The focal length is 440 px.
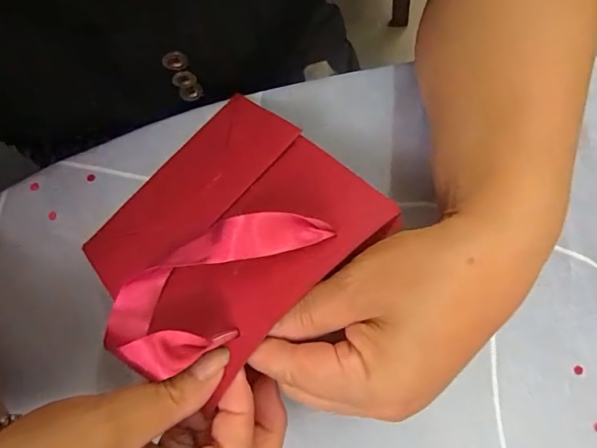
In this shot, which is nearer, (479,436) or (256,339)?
(256,339)

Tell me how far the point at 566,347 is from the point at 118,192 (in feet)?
0.949

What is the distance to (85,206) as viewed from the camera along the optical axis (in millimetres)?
283

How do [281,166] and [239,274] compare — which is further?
[281,166]

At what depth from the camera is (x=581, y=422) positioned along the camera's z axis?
10.05 inches

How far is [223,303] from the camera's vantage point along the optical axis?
21.3 cm

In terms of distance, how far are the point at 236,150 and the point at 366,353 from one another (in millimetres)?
142

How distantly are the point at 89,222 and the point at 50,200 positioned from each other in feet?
0.094

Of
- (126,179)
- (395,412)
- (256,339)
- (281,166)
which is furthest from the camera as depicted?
(126,179)

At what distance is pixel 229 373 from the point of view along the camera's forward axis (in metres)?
0.199

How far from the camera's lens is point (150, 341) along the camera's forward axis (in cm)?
19.2

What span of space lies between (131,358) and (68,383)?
0.308 feet

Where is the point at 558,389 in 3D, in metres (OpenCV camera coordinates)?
(0.149, 0.094, 0.259)

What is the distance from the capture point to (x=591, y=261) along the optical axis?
0.896ft

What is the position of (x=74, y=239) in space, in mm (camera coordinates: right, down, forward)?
(-144, 10, 281)

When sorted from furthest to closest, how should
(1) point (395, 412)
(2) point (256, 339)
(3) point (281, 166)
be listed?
(3) point (281, 166)
(2) point (256, 339)
(1) point (395, 412)

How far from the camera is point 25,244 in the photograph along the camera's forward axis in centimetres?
27.8

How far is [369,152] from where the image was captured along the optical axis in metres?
0.287

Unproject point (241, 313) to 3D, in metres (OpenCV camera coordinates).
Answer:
(-0.027, 0.041, 0.207)

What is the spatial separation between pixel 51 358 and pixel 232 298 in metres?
0.132

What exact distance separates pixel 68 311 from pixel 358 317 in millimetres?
190

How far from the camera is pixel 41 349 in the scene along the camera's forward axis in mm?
263
